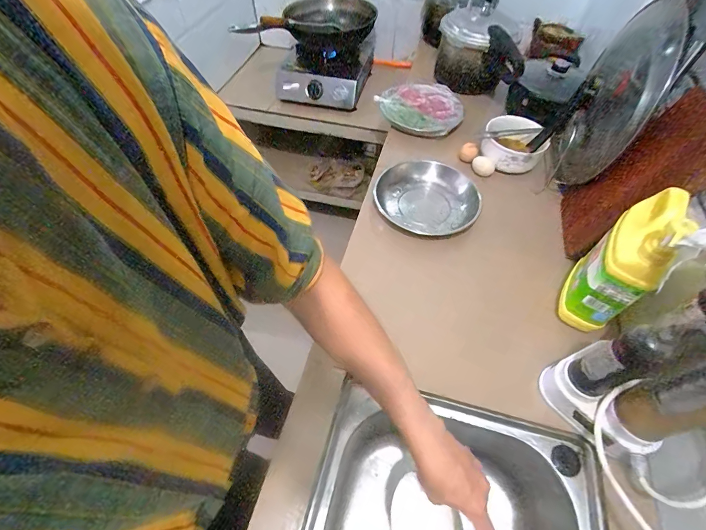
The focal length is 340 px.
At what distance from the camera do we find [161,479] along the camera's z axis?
0.846 ft

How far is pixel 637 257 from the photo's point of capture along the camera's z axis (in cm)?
45.2

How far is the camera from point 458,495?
378 millimetres

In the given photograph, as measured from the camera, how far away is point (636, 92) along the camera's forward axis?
576 mm

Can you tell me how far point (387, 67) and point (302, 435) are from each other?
156.4cm

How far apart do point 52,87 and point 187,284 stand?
137 mm

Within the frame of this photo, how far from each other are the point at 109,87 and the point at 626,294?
0.609 m

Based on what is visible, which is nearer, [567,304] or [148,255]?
[148,255]

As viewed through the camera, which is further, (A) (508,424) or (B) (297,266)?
(A) (508,424)

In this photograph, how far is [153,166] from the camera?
21.7 cm

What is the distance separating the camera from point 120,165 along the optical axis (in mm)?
196

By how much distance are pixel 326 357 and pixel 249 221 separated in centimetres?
32.4

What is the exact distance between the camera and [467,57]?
99.9 cm

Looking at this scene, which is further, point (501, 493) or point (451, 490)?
point (501, 493)

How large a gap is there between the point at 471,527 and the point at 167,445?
33.2cm

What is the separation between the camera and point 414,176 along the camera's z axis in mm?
813

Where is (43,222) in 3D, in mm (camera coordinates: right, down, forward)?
(-149, -21, 166)

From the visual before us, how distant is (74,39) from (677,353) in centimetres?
56.0

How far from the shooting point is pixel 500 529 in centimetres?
59.0

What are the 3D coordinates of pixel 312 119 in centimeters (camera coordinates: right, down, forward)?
(-15.7, -56.3, 133.7)

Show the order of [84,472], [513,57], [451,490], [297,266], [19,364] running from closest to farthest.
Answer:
1. [19,364]
2. [84,472]
3. [297,266]
4. [451,490]
5. [513,57]

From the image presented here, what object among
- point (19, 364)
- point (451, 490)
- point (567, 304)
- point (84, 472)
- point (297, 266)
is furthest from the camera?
point (567, 304)

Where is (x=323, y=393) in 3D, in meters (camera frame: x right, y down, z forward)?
(-0.046, 0.200, 0.536)
